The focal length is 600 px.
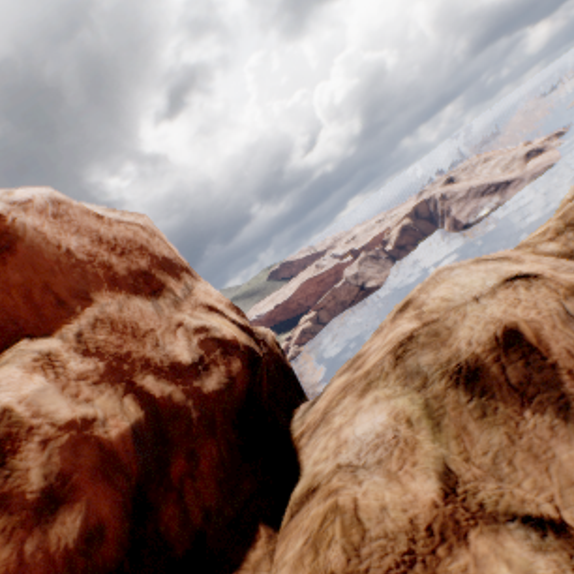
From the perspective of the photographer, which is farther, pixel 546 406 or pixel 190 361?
pixel 190 361

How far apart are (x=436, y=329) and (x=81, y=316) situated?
3010mm

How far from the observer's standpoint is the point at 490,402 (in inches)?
171

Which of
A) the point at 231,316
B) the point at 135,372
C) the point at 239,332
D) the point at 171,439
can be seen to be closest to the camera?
the point at 171,439

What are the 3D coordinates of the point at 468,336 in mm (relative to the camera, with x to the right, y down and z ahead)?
(1478, 440, 4923)

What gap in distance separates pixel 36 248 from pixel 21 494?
234 centimetres

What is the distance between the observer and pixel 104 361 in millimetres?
4152

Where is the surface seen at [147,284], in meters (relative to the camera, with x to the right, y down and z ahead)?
(-1.25, 0.01, 5.34)

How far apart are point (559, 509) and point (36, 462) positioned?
3.06 metres

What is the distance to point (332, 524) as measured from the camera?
3.45 meters

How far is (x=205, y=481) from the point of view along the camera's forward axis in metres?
3.97

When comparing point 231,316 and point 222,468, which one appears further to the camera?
point 231,316

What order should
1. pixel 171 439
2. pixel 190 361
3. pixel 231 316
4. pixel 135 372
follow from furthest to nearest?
pixel 231 316 > pixel 190 361 > pixel 135 372 > pixel 171 439

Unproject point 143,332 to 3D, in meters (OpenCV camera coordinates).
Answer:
(-1.14, 0.39, 4.72)

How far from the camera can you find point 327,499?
371 cm

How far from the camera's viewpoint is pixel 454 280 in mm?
6078

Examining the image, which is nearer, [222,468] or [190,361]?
[222,468]

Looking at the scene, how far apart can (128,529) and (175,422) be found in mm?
953

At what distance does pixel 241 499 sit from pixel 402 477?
1.14m

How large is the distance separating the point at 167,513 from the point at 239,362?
165 centimetres

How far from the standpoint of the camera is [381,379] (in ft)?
17.0

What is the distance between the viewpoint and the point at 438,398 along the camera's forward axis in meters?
4.55

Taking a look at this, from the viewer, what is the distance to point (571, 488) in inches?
143
